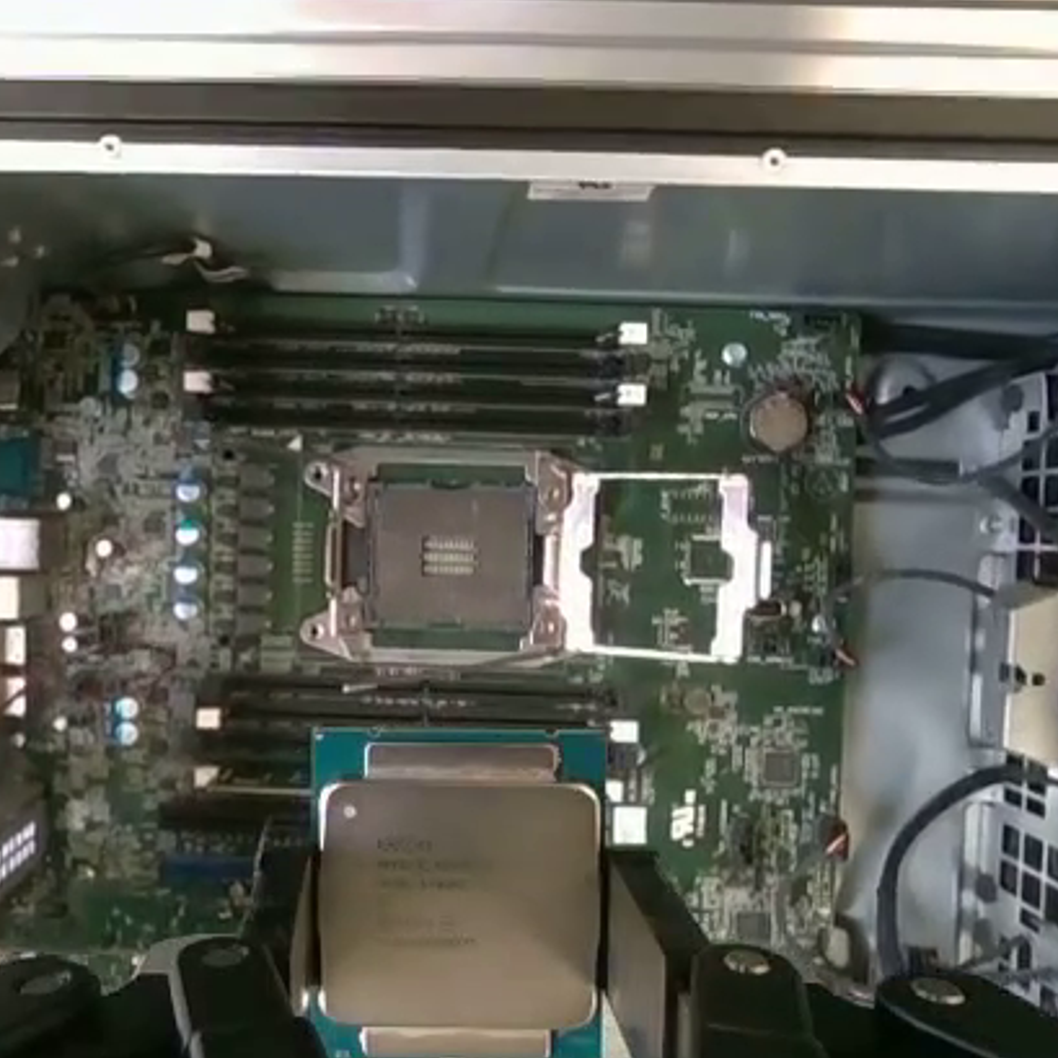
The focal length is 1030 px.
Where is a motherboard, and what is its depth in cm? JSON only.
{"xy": [322, 510], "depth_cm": 36.5}
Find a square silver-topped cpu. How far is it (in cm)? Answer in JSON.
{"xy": [461, 885], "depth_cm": 15.7}
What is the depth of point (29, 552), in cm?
33.8
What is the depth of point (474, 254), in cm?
31.2
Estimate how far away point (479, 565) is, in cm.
36.3
